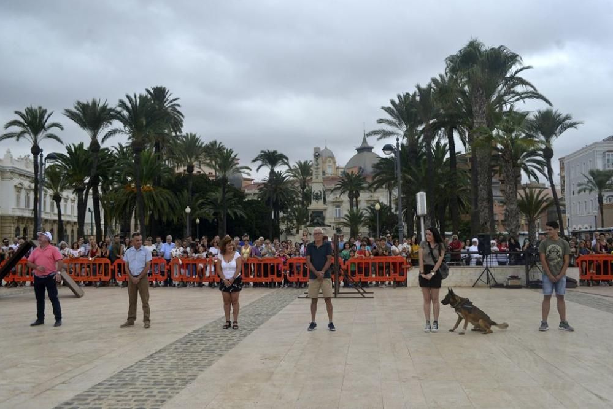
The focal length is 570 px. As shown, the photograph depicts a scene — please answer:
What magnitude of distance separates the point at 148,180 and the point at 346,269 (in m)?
28.4

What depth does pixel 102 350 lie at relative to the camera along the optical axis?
827 cm

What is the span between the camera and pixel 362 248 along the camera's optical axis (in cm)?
1974

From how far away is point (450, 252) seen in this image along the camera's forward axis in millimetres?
17644

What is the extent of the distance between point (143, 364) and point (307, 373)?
2.19 m

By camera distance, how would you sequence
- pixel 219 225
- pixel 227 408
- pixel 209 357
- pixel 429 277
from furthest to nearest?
pixel 219 225 → pixel 429 277 → pixel 209 357 → pixel 227 408

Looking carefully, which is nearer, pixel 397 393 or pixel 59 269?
pixel 397 393

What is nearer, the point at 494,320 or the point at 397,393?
the point at 397,393

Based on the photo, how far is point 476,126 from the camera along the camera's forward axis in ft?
98.2

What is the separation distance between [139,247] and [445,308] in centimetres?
684

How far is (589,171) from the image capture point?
213 feet

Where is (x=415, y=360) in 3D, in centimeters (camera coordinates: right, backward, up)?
(137, -722, -197)

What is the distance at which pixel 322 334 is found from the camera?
9.36m

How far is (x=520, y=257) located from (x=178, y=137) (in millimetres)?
36309

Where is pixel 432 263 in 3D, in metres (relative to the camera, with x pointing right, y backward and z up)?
(2.05, -9.28, -0.96)

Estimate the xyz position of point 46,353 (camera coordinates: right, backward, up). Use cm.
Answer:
(-365, -804, -210)

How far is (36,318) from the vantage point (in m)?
11.6

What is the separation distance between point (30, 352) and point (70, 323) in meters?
2.99

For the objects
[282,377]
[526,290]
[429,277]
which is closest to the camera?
[282,377]

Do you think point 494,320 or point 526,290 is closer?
point 494,320

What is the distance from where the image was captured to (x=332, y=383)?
20.1 ft

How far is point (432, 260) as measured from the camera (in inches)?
366

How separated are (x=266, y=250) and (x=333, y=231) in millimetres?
35671
